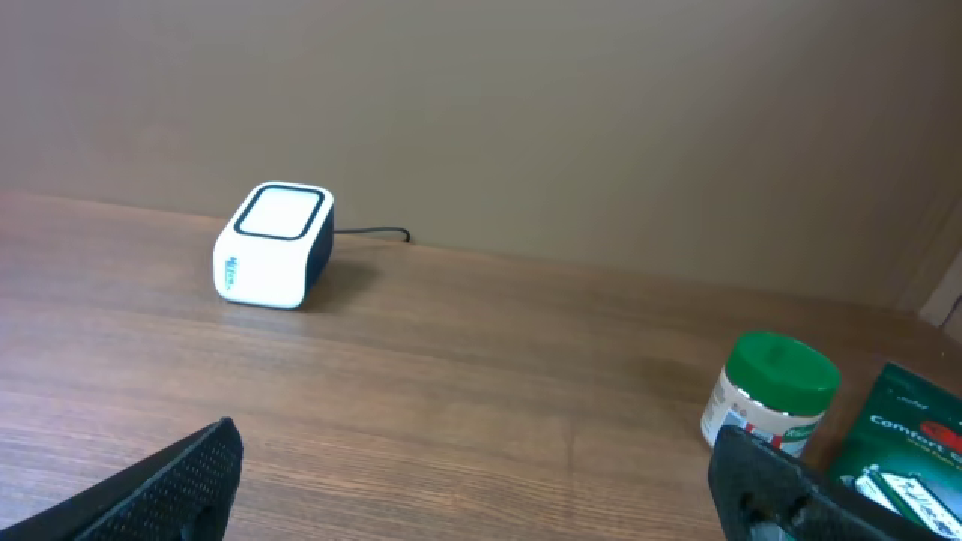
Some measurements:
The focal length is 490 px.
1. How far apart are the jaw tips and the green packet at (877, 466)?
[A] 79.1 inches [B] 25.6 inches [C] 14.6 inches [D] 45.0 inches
[C] 14.6 inches
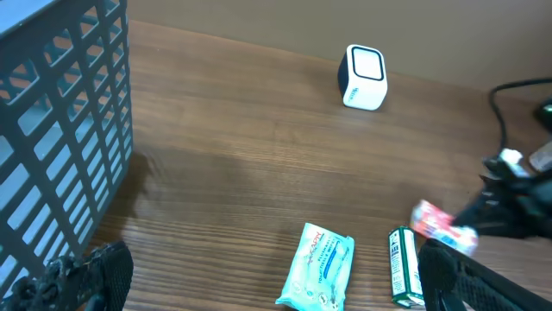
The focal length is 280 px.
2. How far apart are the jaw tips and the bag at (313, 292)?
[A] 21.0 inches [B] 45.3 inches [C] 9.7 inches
[C] 9.7 inches
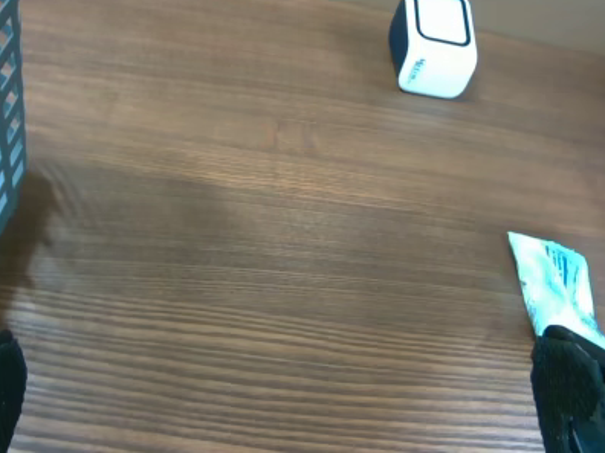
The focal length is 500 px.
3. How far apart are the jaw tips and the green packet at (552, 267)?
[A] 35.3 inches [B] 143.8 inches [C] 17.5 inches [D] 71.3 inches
[C] 17.5 inches
